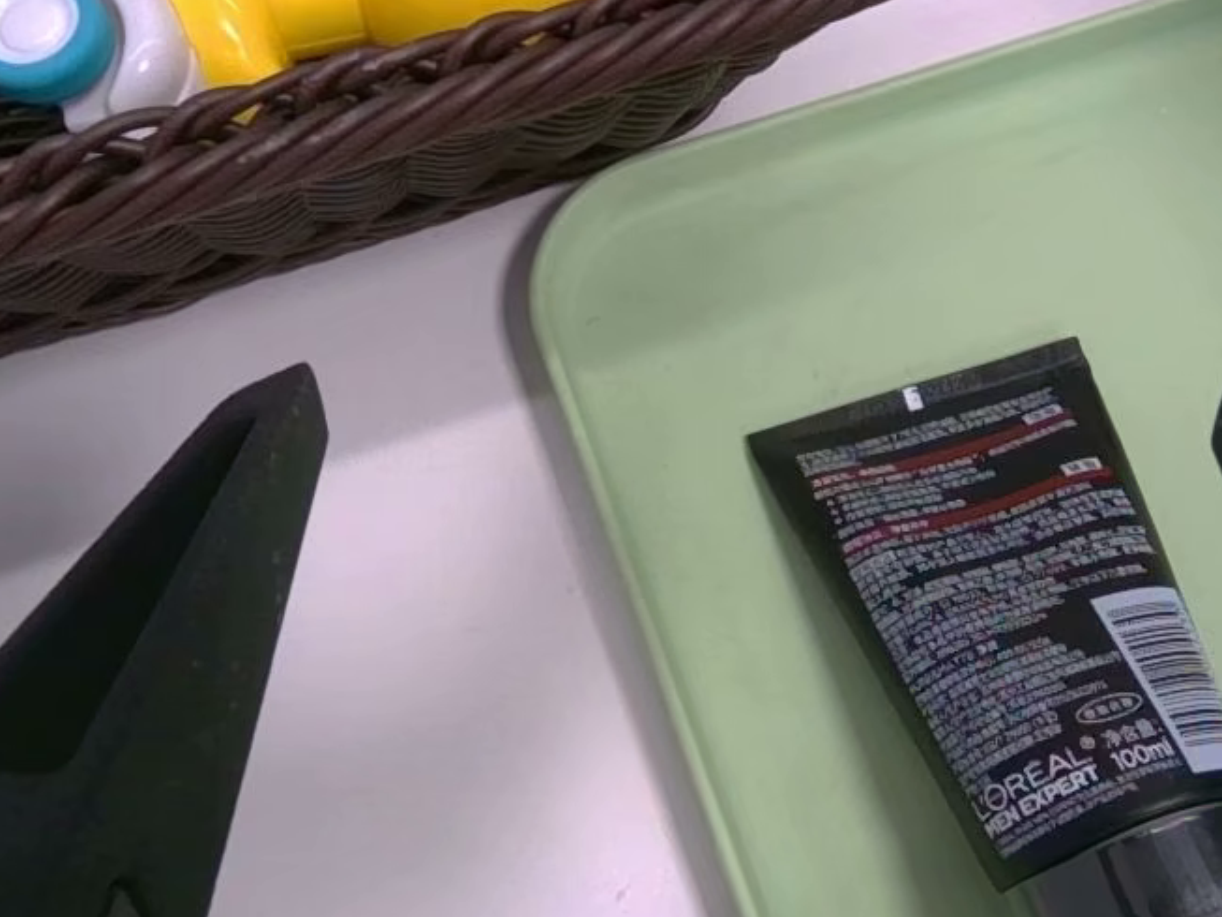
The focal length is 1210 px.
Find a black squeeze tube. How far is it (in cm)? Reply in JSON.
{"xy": [953, 483], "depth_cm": 25.0}
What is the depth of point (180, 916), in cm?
8.5
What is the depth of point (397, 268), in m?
0.281
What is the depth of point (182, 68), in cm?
22.8
